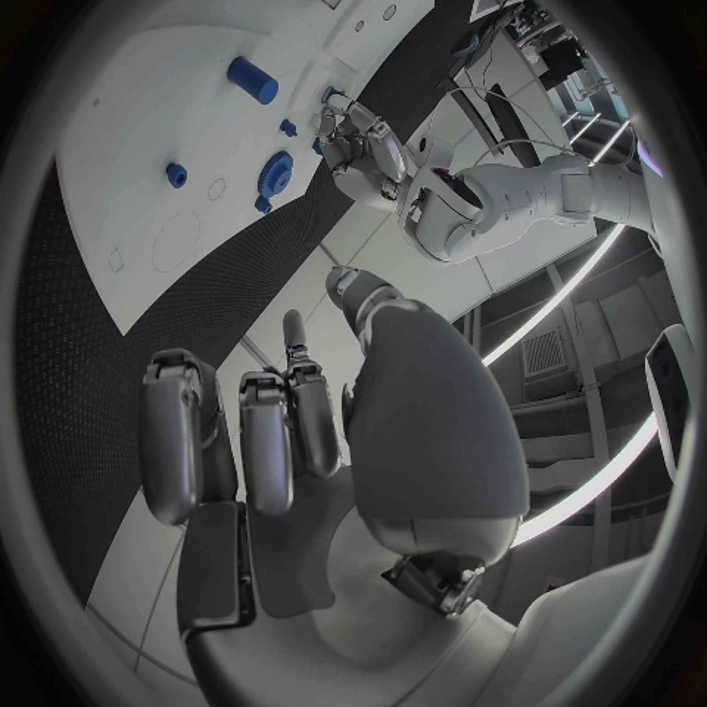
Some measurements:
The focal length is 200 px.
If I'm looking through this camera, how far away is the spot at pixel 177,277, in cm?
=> ~17.7 centimeters
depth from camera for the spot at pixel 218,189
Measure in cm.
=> ~15.4 centimeters
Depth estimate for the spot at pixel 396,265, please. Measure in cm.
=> ~106.2 centimeters
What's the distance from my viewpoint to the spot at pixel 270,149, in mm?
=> ~177 millimeters
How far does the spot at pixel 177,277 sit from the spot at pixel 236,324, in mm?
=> ~367 millimeters
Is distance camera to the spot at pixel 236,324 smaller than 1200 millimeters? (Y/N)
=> Y
